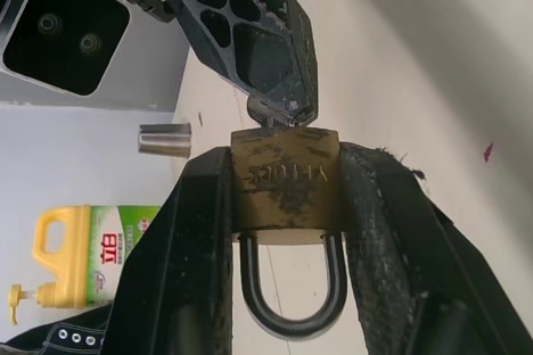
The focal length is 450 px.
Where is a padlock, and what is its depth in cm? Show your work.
Pixel: (288, 190)
Opposite edges: (284, 128), (293, 339)
Size in the image = sqrt((293 - 284)^2 + (339 - 128)^2) = 211 px
True size ≈ 4.3 cm
Depth = focal length * true size / size in the image = 450 * 4.3 / 211 = 9.2 cm
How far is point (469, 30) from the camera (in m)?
0.16
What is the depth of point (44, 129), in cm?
81.1
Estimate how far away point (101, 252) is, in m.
0.61
